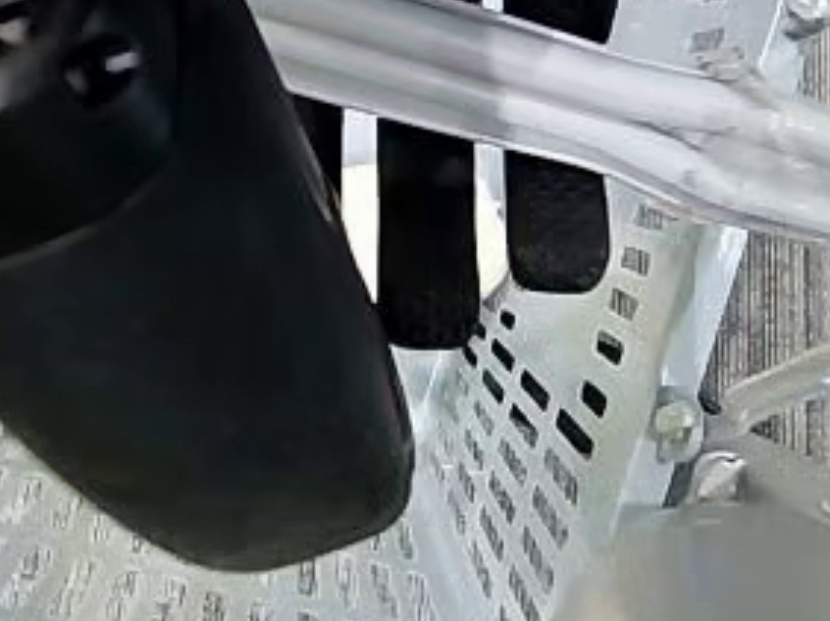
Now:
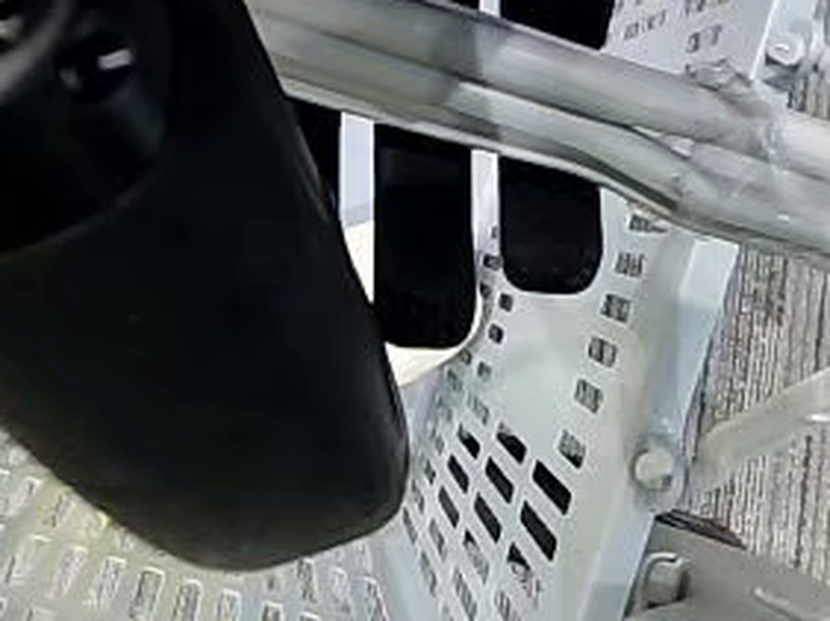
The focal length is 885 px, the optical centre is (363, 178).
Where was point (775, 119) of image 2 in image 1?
moved
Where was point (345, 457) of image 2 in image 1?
on the gripper
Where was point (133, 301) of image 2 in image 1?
on the gripper
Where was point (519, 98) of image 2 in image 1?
moved
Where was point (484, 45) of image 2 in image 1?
moved
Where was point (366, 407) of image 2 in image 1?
on the gripper
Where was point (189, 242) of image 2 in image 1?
on the gripper
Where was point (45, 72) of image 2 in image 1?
on the gripper
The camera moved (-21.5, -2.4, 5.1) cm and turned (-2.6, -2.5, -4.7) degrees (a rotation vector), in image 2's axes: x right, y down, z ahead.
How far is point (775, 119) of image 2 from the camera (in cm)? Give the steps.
In image 1: it moved, so can't triangulate
Depth by eye: about 10.9 cm
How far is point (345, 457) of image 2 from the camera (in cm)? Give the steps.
In image 1: it moves with the camera, so can't triangulate
Depth by eye: about 9.2 cm
